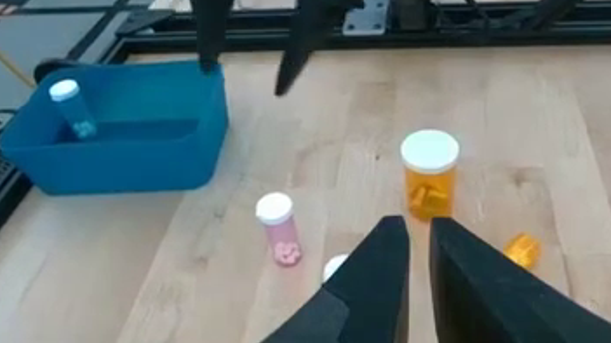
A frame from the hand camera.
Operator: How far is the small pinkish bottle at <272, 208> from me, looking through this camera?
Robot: 41.4 centimeters
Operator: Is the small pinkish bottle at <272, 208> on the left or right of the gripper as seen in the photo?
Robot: Left
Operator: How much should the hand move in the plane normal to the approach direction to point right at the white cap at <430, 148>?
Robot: 3.8 centimeters to the right; 9.8 centimeters down
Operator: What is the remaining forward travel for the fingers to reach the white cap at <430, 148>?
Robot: 31.9 centimeters
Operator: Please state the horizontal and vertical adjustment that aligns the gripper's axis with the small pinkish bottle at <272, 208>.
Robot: 8.1 centimeters to the left; 12.9 centimeters down
